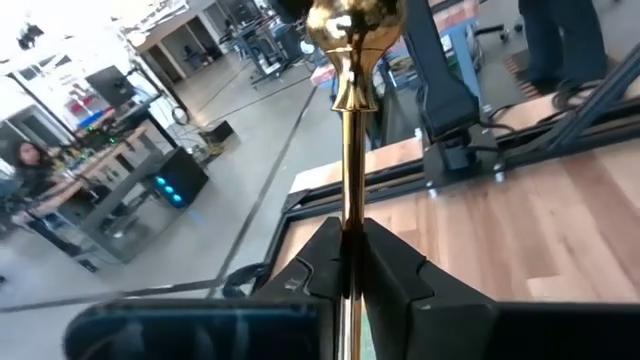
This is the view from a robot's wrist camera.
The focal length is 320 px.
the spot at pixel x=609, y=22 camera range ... 2.20 m
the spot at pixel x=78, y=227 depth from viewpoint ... 2.70 m
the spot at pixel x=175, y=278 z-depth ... 2.39 m
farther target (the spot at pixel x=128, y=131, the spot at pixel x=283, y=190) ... the spot at pixel x=128, y=131
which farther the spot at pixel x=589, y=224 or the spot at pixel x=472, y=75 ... the spot at pixel x=472, y=75
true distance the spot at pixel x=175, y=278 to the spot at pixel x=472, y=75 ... 2.33 m
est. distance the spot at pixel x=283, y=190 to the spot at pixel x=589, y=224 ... 2.33 m
